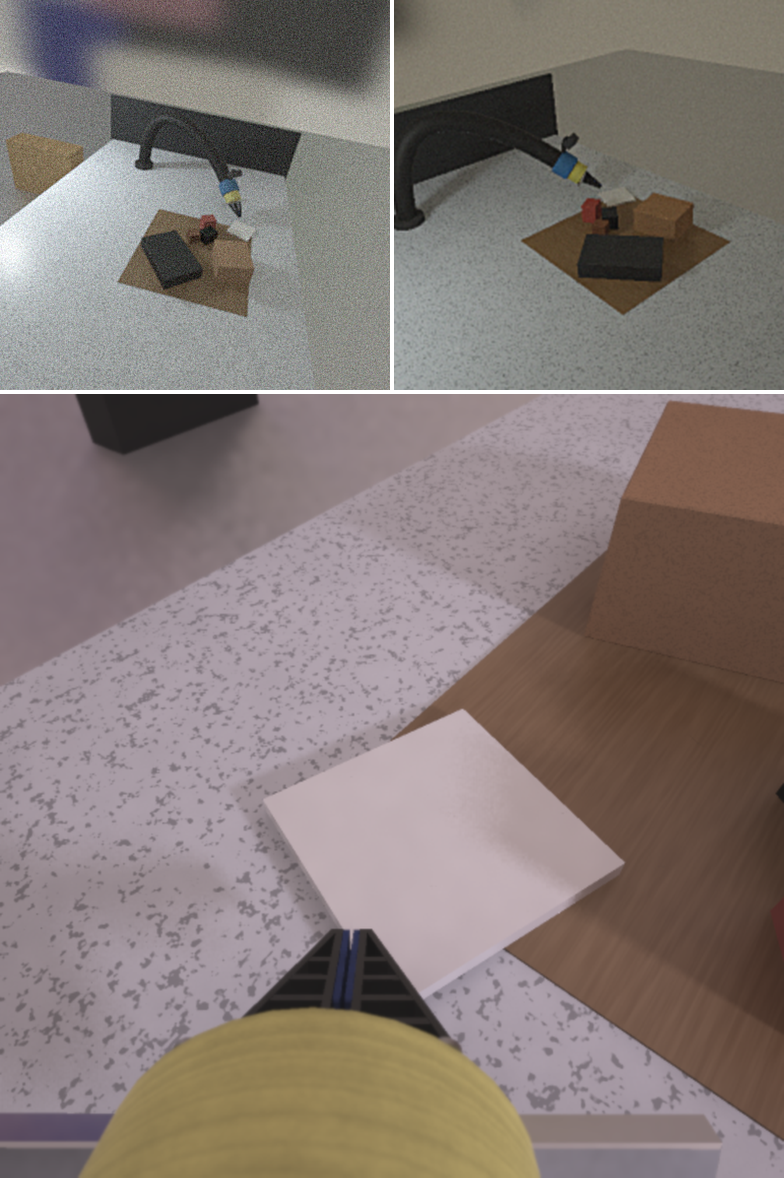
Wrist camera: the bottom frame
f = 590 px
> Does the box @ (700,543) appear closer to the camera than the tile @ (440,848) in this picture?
Nope.
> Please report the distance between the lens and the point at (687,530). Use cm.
Approximately 22cm.
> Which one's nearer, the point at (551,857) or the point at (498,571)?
The point at (551,857).
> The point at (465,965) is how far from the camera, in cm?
Approximately 16cm.
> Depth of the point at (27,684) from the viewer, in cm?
Approximately 26cm.
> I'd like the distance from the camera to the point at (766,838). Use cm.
Approximately 19cm.
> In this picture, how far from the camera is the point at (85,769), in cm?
Approximately 22cm.
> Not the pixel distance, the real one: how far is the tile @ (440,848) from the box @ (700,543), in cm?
Approximately 15cm.
